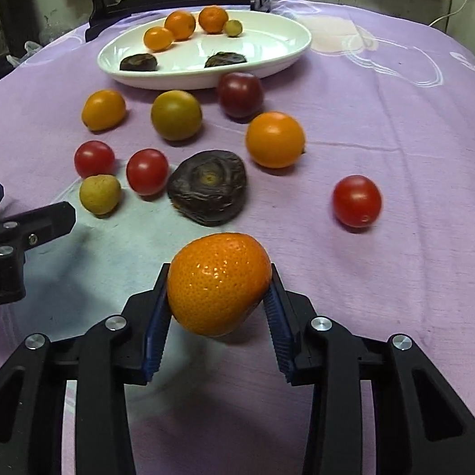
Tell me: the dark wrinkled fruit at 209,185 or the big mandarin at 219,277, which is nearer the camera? Looks like the big mandarin.
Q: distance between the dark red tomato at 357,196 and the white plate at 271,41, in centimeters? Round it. Straight line: 27 centimeters.
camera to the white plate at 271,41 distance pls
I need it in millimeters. Close to 316 millimeters.
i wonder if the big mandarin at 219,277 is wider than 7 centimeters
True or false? false
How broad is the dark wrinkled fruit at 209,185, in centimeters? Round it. 4 centimeters, roughly.
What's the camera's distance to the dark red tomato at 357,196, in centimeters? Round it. Maybe 14 centimeters.
